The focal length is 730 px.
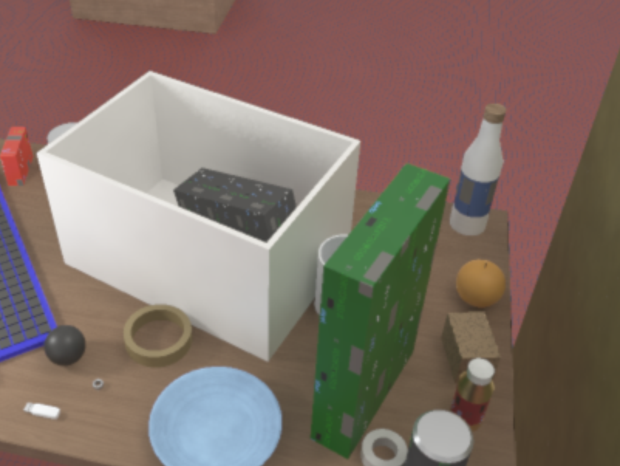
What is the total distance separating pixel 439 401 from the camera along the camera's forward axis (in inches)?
39.54

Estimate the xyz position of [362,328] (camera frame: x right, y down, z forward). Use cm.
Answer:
(5.4, 9.8, 76.4)

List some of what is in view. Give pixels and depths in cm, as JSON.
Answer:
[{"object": "ball", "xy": [64, 346], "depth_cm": 97.7}, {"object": "bottle", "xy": [473, 394], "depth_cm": 92.2}, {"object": "can", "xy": [436, 460], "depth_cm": 80.8}]

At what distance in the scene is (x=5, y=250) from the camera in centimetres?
115.0

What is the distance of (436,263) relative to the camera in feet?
3.923

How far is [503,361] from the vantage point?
3.475 ft

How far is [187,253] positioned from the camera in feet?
3.200

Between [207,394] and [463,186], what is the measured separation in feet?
1.722

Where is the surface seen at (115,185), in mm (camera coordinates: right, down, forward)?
(-260, -64, 965)

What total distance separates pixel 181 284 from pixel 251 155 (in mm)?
260

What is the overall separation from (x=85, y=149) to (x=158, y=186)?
227 mm

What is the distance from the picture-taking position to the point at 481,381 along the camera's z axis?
2.986 feet

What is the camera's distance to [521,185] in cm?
247.5

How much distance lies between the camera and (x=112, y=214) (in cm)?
100.9
